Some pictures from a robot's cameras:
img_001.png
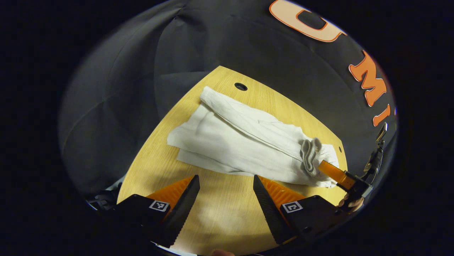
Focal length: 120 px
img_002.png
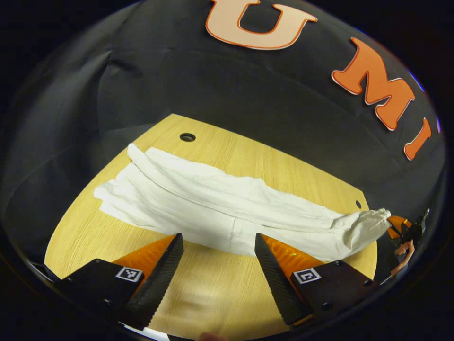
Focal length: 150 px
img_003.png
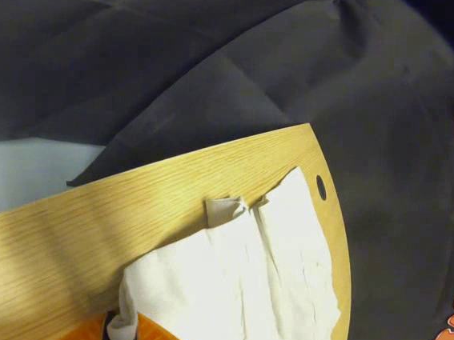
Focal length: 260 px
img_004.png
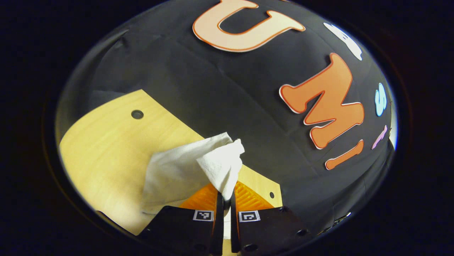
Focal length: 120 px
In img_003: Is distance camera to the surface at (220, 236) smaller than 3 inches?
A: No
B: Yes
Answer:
A
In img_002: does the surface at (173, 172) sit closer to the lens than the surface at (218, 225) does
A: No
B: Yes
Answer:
A
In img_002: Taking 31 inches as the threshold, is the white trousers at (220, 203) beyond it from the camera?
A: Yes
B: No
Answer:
B
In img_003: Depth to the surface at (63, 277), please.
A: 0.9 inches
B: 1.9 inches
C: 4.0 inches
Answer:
C
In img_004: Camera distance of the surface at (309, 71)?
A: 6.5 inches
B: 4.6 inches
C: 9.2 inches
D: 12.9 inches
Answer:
C
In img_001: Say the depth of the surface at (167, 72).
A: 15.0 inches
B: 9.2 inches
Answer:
A
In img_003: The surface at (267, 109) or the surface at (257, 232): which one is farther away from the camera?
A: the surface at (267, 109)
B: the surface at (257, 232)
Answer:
A
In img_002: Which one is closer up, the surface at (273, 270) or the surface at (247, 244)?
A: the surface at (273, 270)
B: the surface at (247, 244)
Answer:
A
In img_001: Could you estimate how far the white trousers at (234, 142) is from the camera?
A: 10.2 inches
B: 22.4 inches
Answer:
A
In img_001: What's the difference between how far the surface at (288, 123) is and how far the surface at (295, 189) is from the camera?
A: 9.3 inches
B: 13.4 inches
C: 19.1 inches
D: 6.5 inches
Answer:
D
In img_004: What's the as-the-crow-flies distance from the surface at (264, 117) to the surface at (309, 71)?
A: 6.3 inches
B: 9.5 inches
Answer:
B
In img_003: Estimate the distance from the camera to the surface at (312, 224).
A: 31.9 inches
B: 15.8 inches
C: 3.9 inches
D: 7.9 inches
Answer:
B
